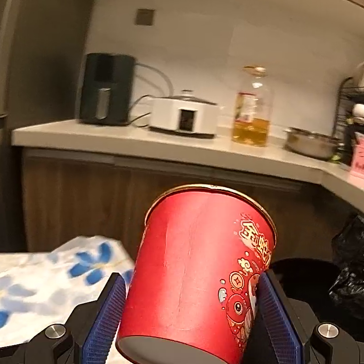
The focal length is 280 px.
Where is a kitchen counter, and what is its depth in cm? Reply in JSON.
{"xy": [150, 142], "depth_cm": 75.8}
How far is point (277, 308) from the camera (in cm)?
8.9
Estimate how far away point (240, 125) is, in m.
1.091
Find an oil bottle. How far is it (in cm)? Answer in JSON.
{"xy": [253, 104], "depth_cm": 104.8}
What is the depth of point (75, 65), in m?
1.076
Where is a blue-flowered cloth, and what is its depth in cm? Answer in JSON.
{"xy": [22, 283], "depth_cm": 34.1}
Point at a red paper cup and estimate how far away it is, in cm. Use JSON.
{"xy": [195, 279], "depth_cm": 10.4}
